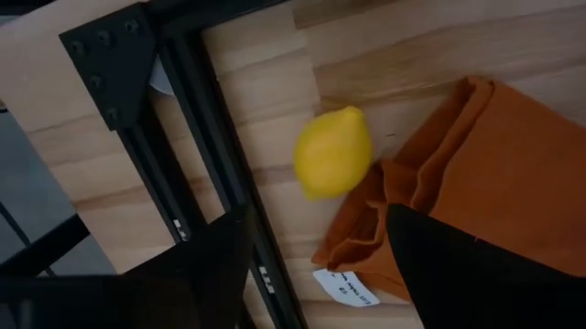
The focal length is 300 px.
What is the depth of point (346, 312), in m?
0.246
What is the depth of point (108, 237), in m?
0.263
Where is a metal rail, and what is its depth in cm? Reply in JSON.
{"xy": [215, 155], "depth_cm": 18.7}
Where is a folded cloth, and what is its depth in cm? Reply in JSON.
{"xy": [476, 174], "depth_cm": 15.6}
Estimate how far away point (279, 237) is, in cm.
22.4
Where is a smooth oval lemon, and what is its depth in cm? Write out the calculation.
Location: (331, 152)
Edges: (320, 115), (344, 193)
Size in the image = √((344 - 320)² + (193 - 115)²) = 82 px
Real size ≈ 4.3 cm
Depth = focal length · real size / size in the image = 300 · 4.3 / 82 = 15.7 cm
